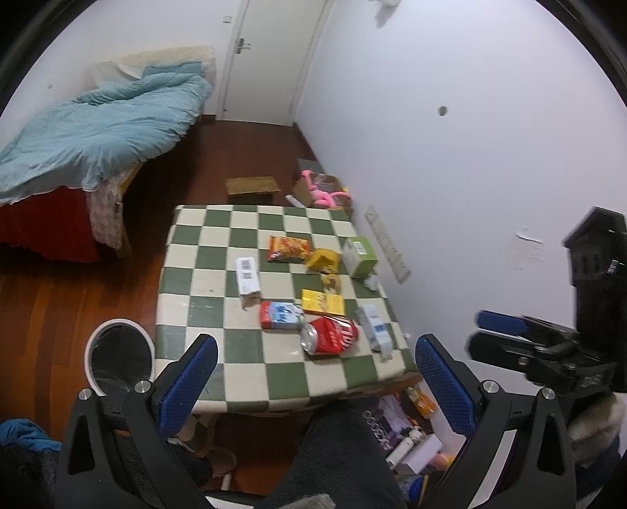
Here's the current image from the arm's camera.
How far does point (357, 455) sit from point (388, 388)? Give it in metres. 0.235 m
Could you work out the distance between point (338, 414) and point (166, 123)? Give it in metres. 1.418 m
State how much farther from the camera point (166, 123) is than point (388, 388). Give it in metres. 0.358 m
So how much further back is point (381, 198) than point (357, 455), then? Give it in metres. 0.777 m
